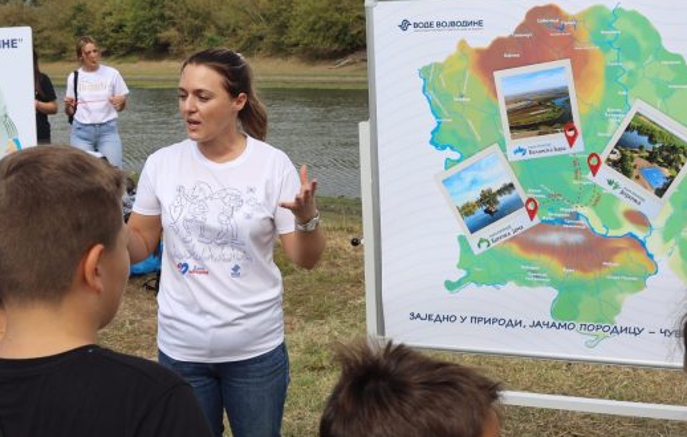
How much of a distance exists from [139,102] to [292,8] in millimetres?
14508

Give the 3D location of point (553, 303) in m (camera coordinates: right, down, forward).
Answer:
(0.78, 0.32, 3.43)

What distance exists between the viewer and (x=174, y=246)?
3114mm

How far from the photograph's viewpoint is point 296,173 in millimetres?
3124

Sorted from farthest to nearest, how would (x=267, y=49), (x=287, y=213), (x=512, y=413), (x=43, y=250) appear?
(x=267, y=49)
(x=512, y=413)
(x=287, y=213)
(x=43, y=250)

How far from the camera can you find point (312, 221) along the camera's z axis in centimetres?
303

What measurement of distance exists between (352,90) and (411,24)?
2666 centimetres

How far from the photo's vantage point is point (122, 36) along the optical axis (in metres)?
45.4

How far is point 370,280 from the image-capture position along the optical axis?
370cm

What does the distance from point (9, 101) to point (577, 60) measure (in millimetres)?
4592

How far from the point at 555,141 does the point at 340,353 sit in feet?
6.50

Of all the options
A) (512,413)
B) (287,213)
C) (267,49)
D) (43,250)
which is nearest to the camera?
(43,250)

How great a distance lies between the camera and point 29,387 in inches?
54.8

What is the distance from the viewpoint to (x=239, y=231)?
3023mm

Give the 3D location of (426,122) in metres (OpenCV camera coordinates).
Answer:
(0.31, -0.36, 3.46)

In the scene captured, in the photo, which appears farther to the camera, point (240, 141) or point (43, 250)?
point (240, 141)

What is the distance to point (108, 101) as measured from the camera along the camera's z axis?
937 centimetres

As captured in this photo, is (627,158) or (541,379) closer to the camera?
(627,158)

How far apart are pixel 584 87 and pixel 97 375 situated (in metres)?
2.30

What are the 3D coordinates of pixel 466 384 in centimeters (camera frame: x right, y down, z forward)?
(18, 25, 139)

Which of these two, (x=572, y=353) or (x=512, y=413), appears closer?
(x=572, y=353)

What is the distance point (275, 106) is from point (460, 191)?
21073 mm

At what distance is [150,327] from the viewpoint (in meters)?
6.65
